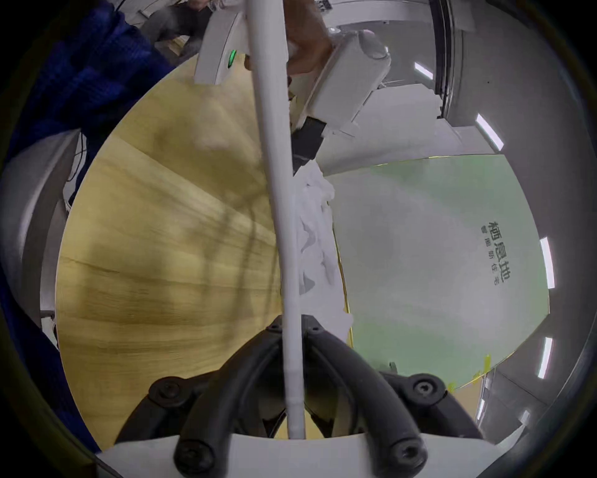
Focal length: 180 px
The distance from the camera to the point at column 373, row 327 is 23.4 inches.
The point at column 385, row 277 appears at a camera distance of 25.0 inches.
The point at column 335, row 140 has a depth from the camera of 27.2 inches.
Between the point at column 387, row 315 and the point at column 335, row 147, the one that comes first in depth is the point at column 387, row 315.
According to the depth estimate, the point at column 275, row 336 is 3.2 inches from the camera.
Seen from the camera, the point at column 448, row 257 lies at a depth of 22.4 inches.
